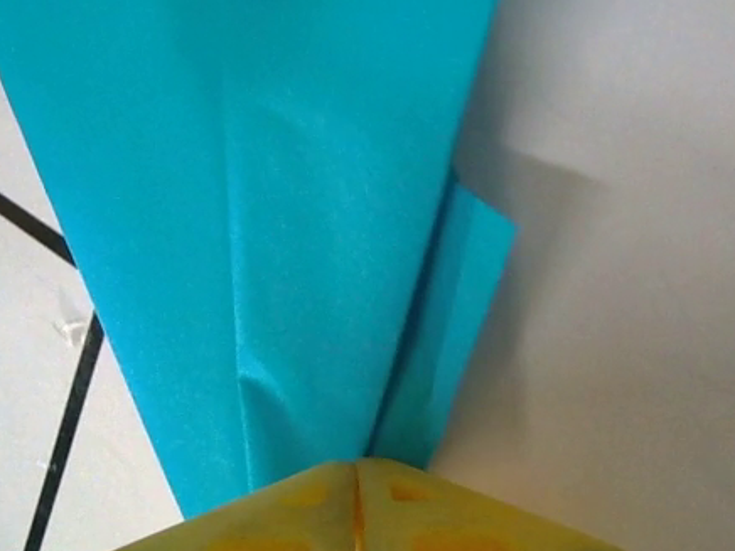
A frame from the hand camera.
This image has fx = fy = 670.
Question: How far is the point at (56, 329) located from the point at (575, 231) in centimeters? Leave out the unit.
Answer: 9.4

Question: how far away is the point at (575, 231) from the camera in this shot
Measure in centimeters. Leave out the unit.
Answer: 8.1

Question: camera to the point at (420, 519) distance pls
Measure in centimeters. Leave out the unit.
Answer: 7.3

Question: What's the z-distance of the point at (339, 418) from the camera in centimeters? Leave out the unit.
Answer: 9.5

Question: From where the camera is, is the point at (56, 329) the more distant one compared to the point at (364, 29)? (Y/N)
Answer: Y

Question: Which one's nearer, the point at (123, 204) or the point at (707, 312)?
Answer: point at (707, 312)

